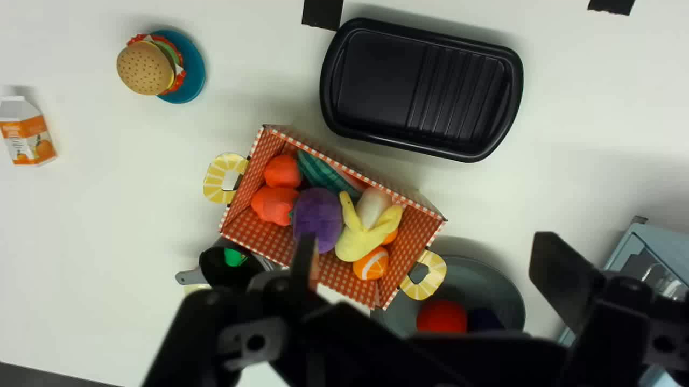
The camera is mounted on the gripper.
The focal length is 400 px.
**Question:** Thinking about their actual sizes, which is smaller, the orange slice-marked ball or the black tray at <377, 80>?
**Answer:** the orange slice-marked ball

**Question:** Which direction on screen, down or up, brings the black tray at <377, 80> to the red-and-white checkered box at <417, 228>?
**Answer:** down

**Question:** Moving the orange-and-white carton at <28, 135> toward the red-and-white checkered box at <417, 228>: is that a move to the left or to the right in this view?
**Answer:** right

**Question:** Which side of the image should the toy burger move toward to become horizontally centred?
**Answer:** right

